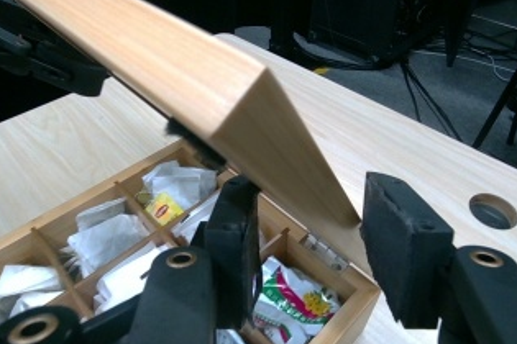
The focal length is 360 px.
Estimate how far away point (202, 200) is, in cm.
29.4
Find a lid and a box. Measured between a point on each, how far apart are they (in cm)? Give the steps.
Lid: at (207, 84), depth ≈ 4.8 cm
Box: at (30, 246), depth ≈ 27.6 cm
Gap in the image plane ≈ 19.7 cm
Depth gap = 27.6 - 4.8 = 22.8 cm
Total distance = √(gap in the image plane² + depth gap²) = √(19.7² + 22.8²) = 30.1 cm
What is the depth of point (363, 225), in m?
0.10
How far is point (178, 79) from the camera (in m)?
0.05
